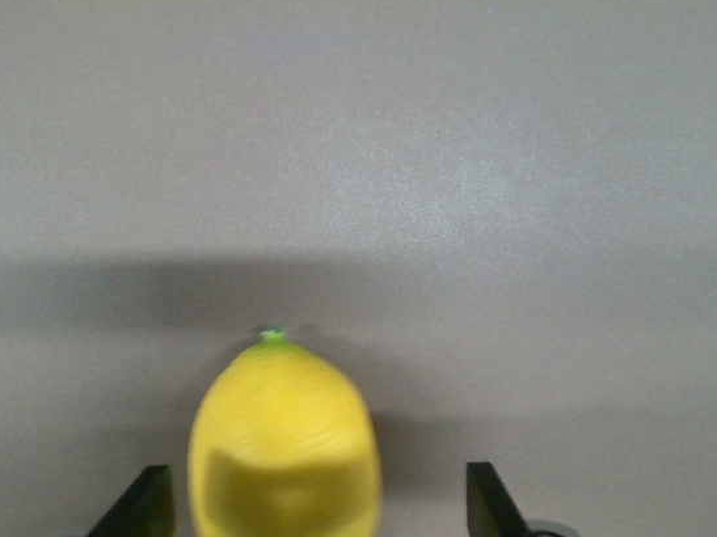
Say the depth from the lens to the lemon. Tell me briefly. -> 0.152 meters from the camera.
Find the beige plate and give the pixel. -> I can't answer that: there isn't a beige plate in the photo.
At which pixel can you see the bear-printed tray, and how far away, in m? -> I can't spot any bear-printed tray.
